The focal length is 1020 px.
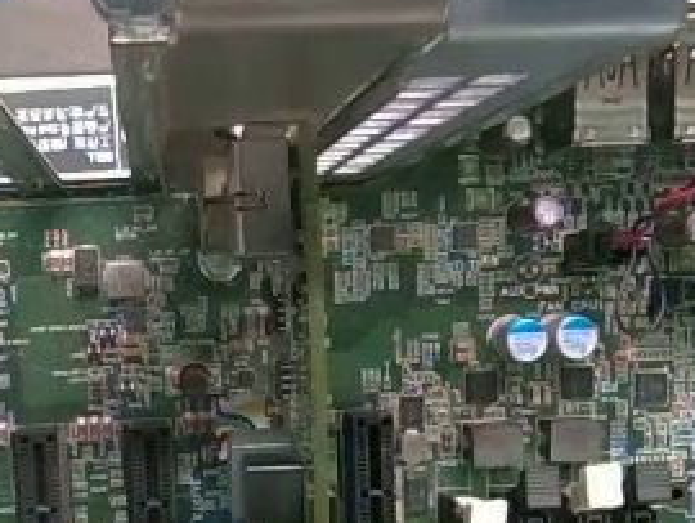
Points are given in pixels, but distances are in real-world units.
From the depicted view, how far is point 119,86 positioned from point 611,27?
0.152ft

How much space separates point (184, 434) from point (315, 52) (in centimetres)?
11.4

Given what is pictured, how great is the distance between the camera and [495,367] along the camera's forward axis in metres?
0.200

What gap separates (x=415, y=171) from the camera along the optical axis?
19.9cm

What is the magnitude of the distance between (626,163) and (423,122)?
8.6 centimetres

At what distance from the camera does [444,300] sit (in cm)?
19.9

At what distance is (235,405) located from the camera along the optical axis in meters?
0.191

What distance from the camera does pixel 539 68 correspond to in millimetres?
103

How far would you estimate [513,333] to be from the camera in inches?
7.58

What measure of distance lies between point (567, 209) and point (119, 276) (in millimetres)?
86

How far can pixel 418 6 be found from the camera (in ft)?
0.285

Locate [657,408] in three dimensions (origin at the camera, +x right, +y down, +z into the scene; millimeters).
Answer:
(60, 29, 206)

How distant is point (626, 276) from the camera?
0.670ft

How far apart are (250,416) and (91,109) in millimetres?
84

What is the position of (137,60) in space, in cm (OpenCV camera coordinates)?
(-1.9, -1.8, 9.3)

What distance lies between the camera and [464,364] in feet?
0.654

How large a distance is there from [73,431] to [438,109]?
0.100m

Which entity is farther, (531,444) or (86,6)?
(531,444)

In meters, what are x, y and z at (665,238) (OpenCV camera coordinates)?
(0.059, -0.004, 0.203)
